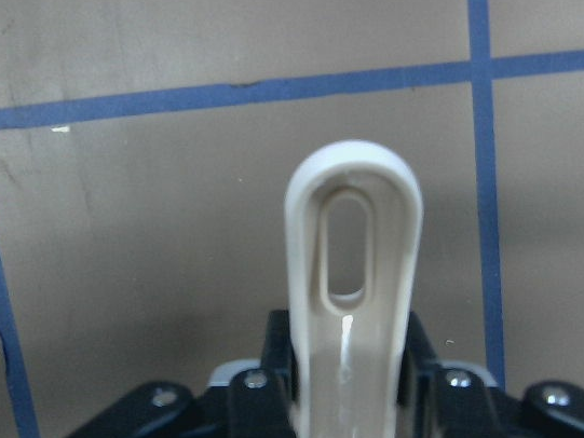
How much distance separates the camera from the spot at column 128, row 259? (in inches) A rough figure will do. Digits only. 9
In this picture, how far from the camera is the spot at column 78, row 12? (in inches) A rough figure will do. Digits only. 9
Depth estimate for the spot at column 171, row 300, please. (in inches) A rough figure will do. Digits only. 10
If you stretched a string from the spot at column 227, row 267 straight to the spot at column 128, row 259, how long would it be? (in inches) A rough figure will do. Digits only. 2
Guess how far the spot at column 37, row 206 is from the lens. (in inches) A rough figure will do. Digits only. 9
